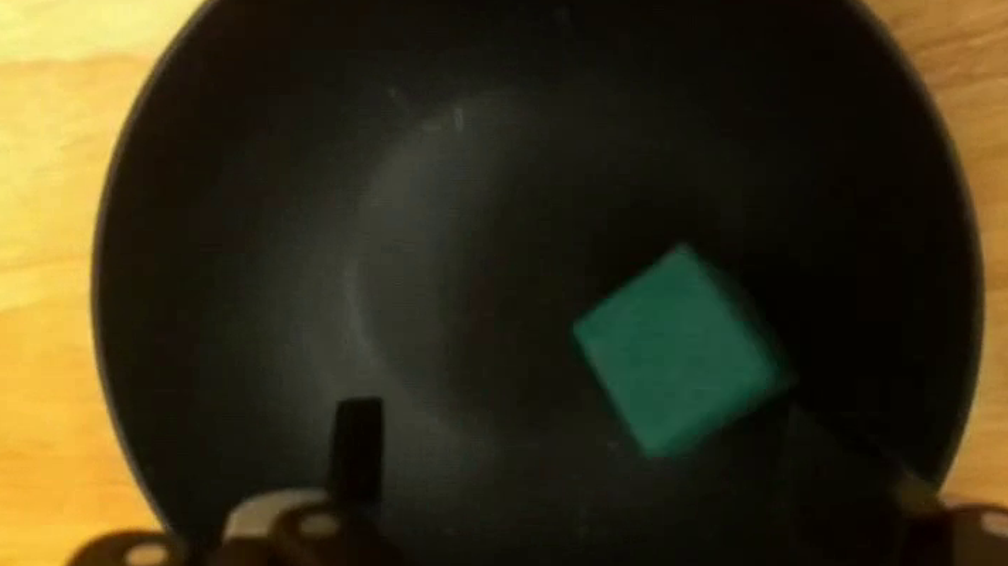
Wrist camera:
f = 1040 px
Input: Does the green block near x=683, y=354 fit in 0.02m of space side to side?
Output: No.
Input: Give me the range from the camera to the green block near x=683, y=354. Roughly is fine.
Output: Around 9in.
